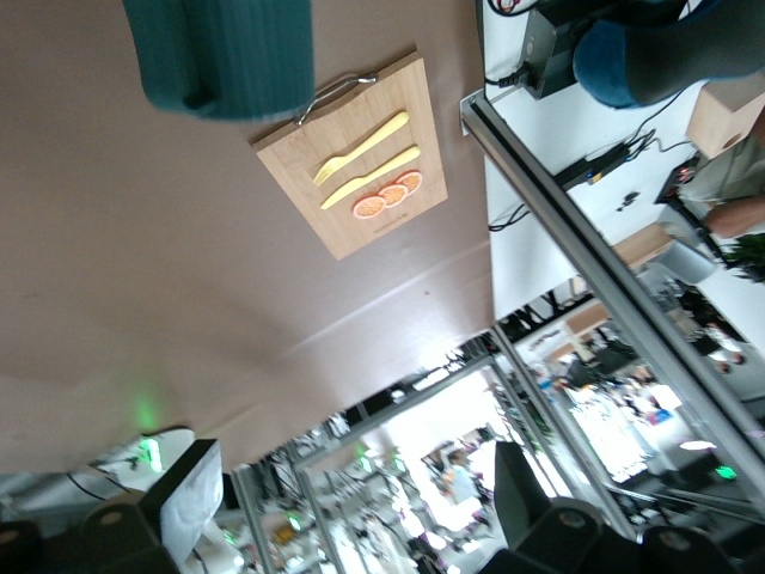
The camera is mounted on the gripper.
Query: 4.9cm forward along the gripper axis — would that still leave it short of the cup? Return a boolean.
Result: True
Query: With respect to the gripper, is the cup located on the left or on the right?
Result: Left
Query: Q: Based on the wrist camera image, which vertical direction must the end effector shift to point directly at the cup?
Result: Up
